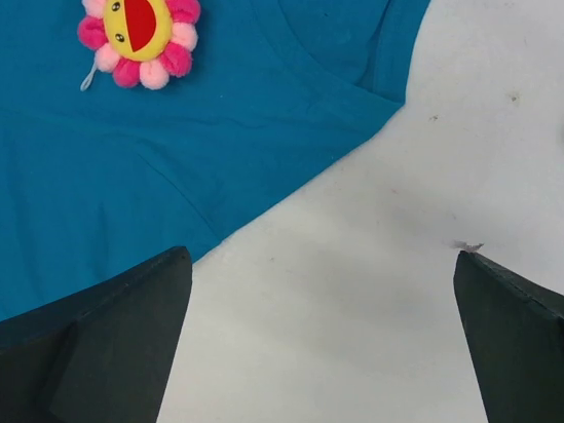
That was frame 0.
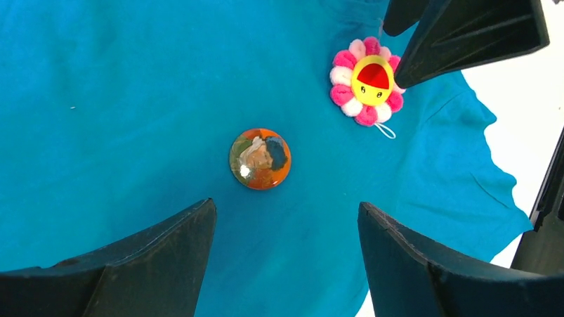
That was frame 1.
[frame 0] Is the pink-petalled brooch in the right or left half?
Left.
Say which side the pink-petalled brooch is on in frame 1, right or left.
Right.
